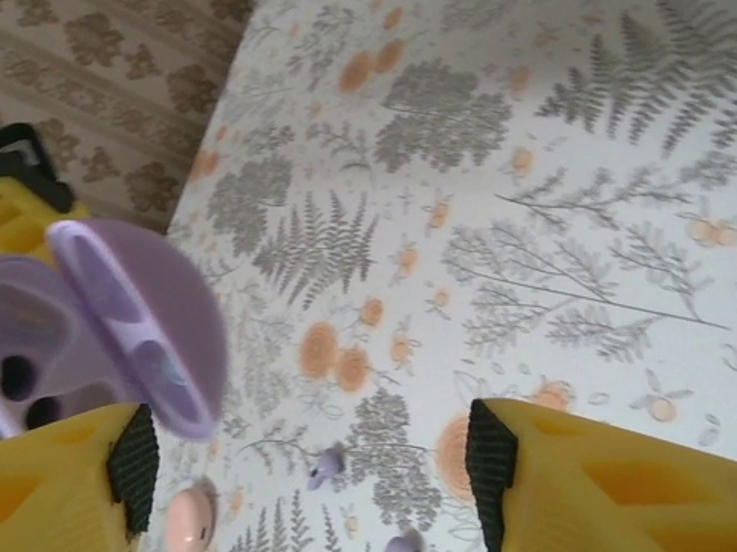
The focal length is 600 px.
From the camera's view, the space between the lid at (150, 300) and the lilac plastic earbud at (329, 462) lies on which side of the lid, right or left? right
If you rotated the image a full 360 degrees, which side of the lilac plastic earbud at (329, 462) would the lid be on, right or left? left
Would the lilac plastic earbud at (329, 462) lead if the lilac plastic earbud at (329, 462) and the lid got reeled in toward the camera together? no
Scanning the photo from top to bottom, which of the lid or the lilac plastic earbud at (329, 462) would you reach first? the lid
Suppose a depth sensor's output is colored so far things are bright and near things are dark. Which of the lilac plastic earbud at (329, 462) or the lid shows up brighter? the lilac plastic earbud
